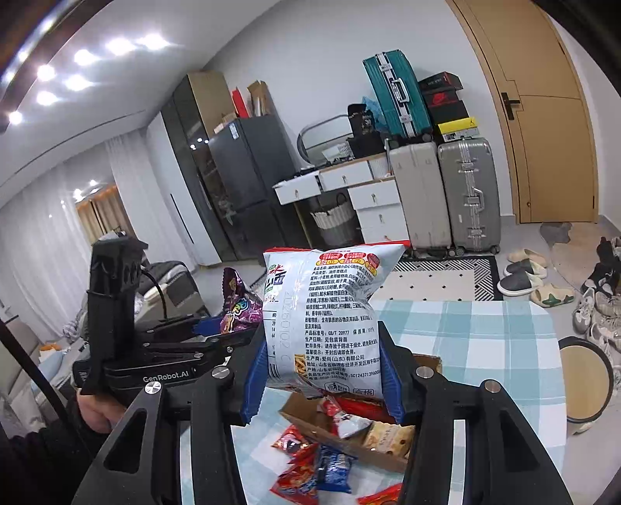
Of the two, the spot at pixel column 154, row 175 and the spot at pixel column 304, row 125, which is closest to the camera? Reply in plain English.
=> Of the spot at pixel column 154, row 175 and the spot at pixel column 304, row 125, the lower depth value goes to the spot at pixel column 304, row 125.
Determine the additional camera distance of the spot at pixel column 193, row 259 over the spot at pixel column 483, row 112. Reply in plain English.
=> Measured from the camera, the spot at pixel column 193, row 259 sits behind the spot at pixel column 483, row 112 by 6.9 ft.
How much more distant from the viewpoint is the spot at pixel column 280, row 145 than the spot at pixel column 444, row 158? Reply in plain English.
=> Compared with the spot at pixel column 444, row 158, the spot at pixel column 280, row 145 is farther from the lens by 3.0 ft.
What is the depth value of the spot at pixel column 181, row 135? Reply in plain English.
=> The range from the camera to the spot at pixel column 181, row 135 is 7.0 ft.
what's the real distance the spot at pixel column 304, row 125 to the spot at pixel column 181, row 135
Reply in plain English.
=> The actual distance between the spot at pixel column 304, row 125 and the spot at pixel column 181, row 135 is close to 5.0 ft.
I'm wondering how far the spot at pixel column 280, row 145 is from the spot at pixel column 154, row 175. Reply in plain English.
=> The direct distance between the spot at pixel column 154, row 175 and the spot at pixel column 280, row 145 works out to 7.2 ft.
